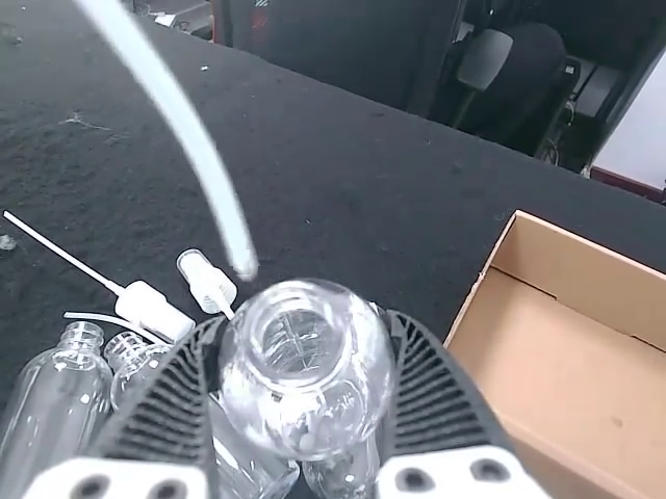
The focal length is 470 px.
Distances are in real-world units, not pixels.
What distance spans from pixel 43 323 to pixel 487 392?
247 millimetres

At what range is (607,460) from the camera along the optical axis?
0.798 feet

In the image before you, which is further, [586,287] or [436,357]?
[586,287]

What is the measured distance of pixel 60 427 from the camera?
0.624 ft

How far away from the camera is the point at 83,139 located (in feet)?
1.20

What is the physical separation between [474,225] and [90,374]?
0.866 ft

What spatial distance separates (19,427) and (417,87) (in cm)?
61.2

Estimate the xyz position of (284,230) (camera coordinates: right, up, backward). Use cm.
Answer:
(-3.0, 1.0, -32.6)

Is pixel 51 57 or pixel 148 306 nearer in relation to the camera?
pixel 148 306

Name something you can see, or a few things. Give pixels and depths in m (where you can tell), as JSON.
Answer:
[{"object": "clear round plastic bottle", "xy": [302, 364]}, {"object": "brown cardboard box", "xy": [583, 353], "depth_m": 0.284}, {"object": "thin white tube", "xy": [172, 99]}]

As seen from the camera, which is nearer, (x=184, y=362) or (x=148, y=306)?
(x=184, y=362)

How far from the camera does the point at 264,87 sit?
0.44 meters

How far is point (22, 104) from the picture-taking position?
386 mm

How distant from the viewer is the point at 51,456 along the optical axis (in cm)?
18.3

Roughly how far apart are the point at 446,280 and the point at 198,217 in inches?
6.82

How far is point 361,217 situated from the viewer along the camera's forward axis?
0.34 m

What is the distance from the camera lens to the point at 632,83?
1.30 m

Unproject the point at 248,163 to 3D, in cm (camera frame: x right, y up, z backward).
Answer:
(-6.1, 6.3, -36.6)
